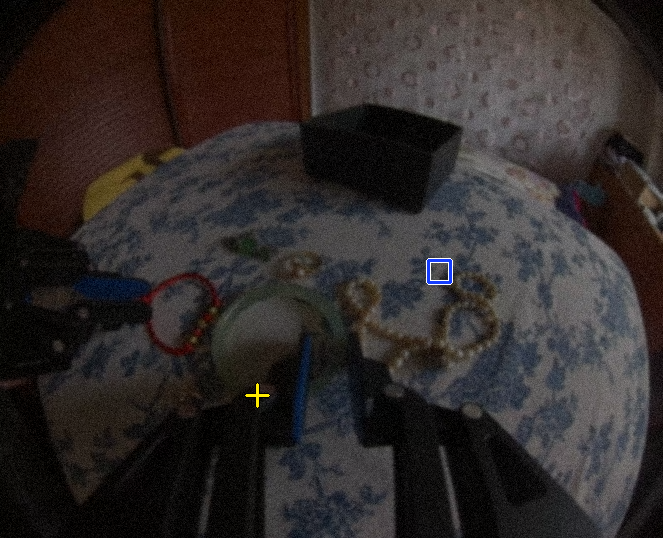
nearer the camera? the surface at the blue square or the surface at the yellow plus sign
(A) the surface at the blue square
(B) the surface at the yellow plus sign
(B) the surface at the yellow plus sign
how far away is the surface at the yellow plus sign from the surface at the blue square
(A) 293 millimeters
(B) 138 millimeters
(B) 138 millimeters
